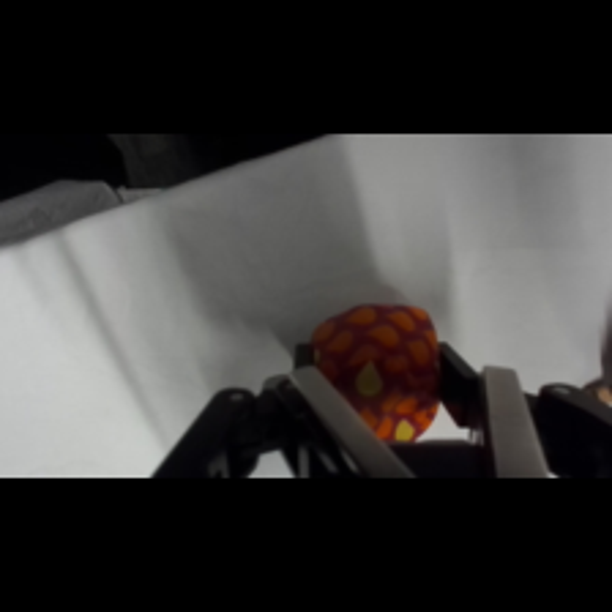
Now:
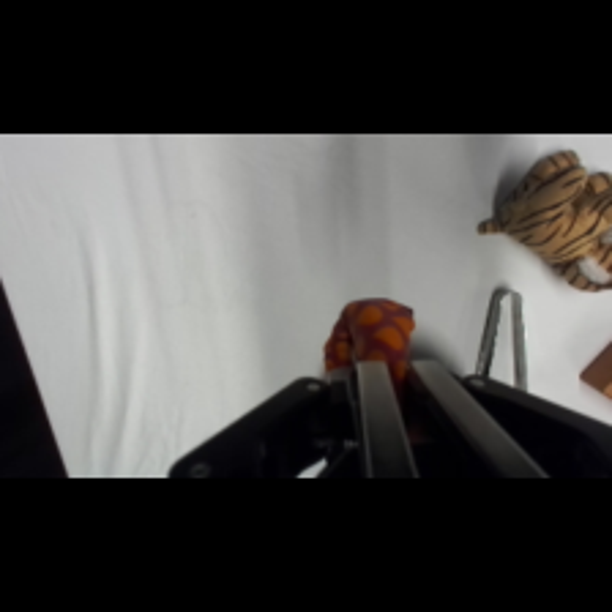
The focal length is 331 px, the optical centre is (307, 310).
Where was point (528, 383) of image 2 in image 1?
out of view
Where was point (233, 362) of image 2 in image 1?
out of view
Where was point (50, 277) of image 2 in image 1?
out of view
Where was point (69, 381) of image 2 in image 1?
out of view
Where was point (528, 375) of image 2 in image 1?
out of view
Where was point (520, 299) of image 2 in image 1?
out of view
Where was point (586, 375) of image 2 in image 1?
out of view
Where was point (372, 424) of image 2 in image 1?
on the gripper
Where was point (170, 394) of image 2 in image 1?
out of view
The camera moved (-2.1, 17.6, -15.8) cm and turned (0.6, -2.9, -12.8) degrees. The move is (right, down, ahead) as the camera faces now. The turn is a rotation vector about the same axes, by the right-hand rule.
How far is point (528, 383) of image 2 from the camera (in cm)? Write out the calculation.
In image 1: out of view, so can't triangulate
Depth ≈ 38.3 cm
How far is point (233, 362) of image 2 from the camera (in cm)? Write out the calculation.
In image 1: out of view, so can't triangulate
Depth ≈ 39.4 cm
